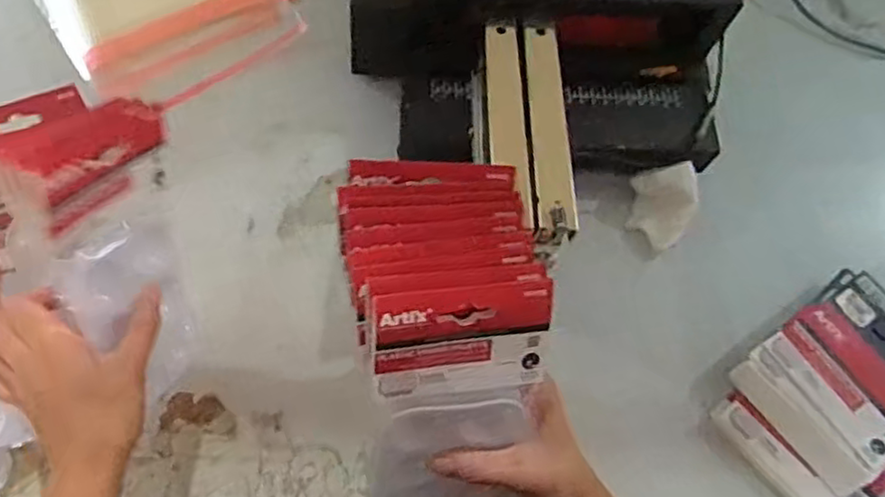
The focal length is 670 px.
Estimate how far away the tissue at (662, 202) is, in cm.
54.5
